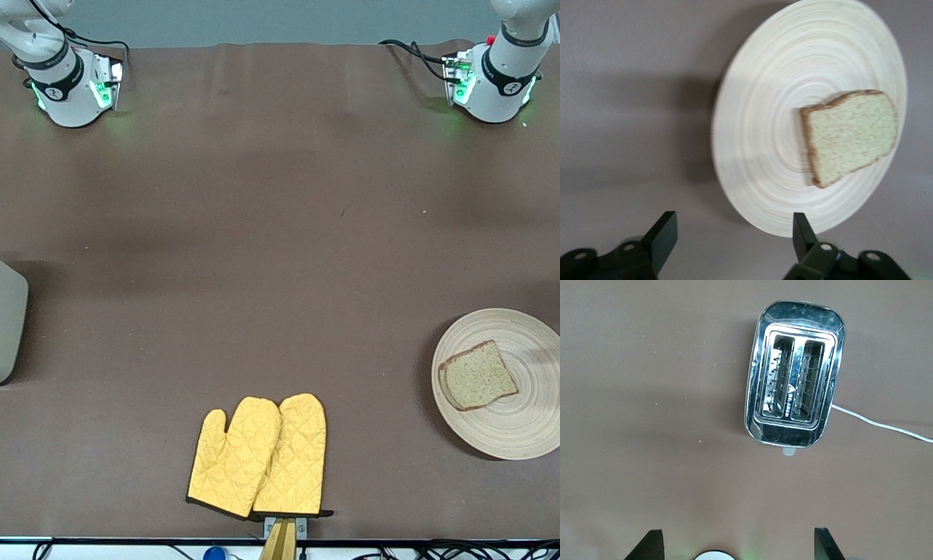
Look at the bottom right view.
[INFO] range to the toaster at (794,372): 43.7 cm
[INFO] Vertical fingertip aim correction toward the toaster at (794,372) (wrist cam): Up
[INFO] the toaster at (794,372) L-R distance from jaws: 7.9 cm to the right
